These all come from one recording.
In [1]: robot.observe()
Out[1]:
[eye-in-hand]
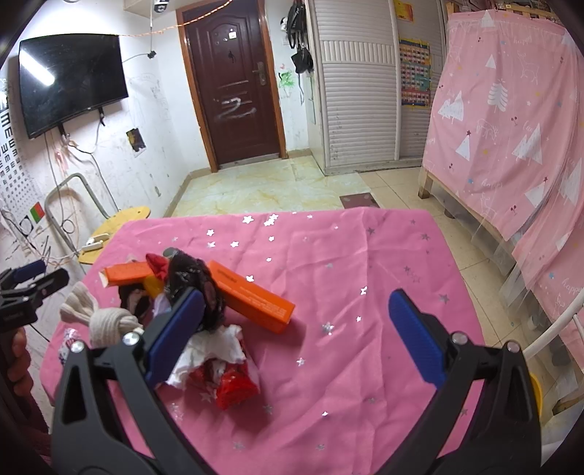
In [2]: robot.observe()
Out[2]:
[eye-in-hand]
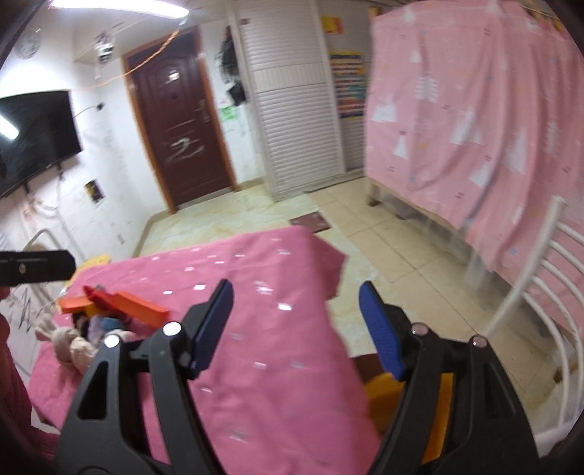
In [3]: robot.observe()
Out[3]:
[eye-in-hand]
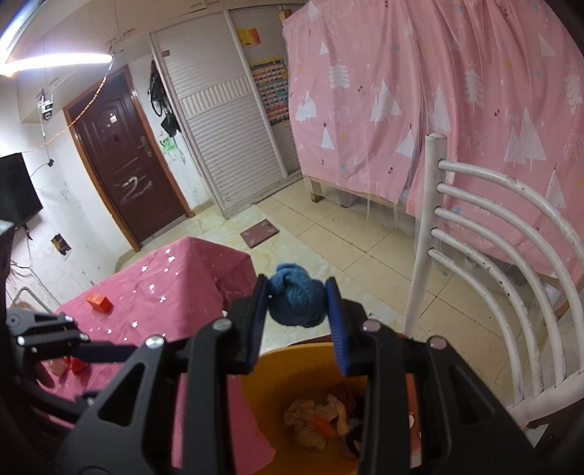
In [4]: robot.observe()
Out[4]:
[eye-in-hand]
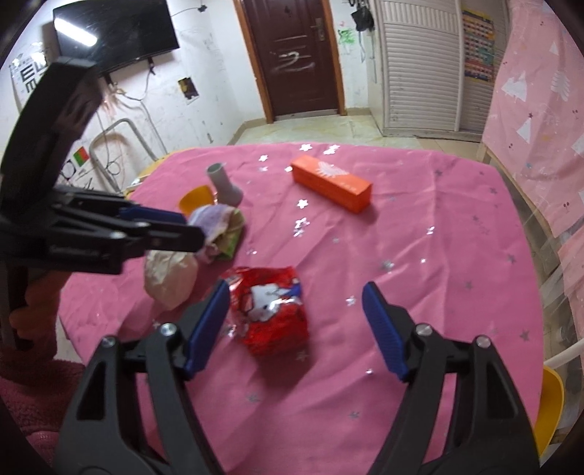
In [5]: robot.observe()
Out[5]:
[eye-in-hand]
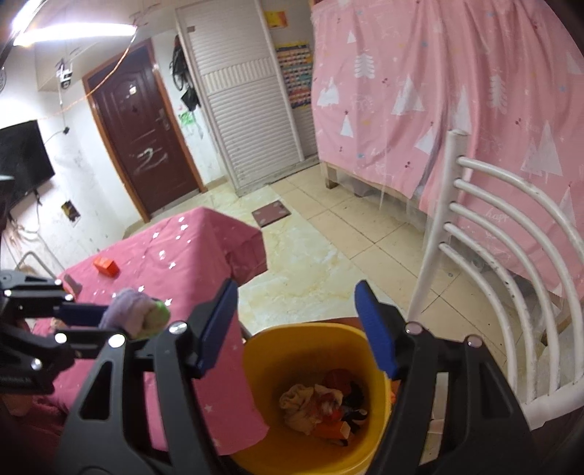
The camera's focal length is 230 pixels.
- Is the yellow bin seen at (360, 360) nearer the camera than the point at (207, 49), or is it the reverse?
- the yellow bin seen at (360, 360)
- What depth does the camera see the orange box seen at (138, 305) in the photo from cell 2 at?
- 22.0 cm
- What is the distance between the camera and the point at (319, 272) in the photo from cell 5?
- 121.6 cm
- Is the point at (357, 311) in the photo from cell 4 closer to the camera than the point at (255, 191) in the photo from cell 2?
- yes
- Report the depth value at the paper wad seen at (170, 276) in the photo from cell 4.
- 15.0 cm
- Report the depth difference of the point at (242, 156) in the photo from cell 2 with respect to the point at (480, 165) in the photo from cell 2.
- 162.8 cm
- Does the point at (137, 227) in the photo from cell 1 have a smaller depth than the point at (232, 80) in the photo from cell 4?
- yes
